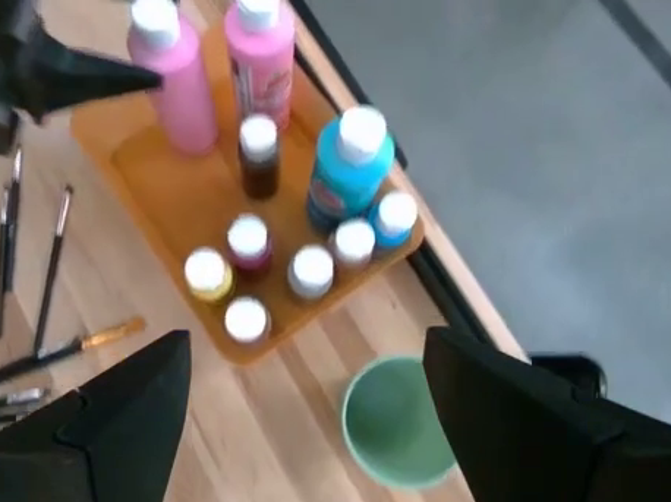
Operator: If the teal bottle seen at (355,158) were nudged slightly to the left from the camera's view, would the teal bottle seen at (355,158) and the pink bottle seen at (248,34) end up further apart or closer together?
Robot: closer together
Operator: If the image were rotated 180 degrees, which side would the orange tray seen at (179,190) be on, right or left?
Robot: right
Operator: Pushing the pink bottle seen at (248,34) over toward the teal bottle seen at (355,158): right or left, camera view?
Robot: right
